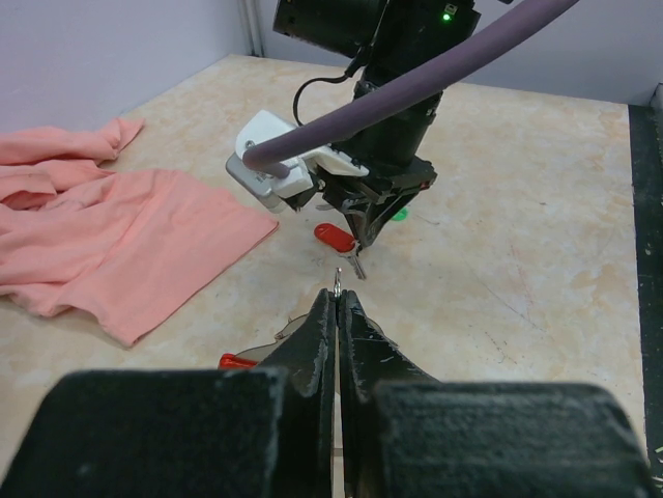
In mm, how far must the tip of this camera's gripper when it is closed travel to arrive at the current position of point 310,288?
210

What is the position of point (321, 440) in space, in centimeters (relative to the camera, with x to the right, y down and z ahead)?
(-0.2, 2.6, 5.5)

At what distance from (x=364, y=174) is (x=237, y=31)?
2.320 ft

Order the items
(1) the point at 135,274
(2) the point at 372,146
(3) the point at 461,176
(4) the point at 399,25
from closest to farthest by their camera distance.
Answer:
(4) the point at 399,25
(2) the point at 372,146
(1) the point at 135,274
(3) the point at 461,176

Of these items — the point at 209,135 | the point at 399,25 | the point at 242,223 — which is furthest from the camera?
the point at 209,135

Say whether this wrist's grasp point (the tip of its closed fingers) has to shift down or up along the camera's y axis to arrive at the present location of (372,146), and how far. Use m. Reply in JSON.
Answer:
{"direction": "up", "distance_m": 0.088}

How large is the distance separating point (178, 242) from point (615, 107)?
0.613 meters

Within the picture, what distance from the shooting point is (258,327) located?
0.331m

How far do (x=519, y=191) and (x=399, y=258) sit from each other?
17.2 cm

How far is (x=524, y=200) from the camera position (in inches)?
16.91

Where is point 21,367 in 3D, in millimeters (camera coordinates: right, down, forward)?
(-247, 92, 313)

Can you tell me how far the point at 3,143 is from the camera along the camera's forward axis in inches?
17.72

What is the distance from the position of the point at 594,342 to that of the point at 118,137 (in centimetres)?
59.1

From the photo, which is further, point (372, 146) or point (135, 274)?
point (135, 274)

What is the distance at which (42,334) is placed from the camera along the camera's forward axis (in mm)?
335

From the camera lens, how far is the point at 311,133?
0.160 metres

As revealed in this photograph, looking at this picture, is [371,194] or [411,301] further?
[411,301]

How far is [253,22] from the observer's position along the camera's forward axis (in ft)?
2.660

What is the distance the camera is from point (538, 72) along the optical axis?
65.2cm

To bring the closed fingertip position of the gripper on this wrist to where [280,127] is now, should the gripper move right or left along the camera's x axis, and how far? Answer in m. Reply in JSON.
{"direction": "left", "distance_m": 0.034}

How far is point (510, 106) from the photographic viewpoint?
58.7cm

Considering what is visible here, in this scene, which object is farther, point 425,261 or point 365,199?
point 425,261

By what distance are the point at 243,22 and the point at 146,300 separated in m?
0.681

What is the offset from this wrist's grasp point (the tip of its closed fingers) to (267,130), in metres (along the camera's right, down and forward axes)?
(-0.041, -0.088, 0.085)

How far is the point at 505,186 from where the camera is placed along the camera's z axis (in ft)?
1.476

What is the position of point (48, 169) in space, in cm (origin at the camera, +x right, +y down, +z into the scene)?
(-33.0, -9.1, 45.7)

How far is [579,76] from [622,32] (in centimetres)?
7.3
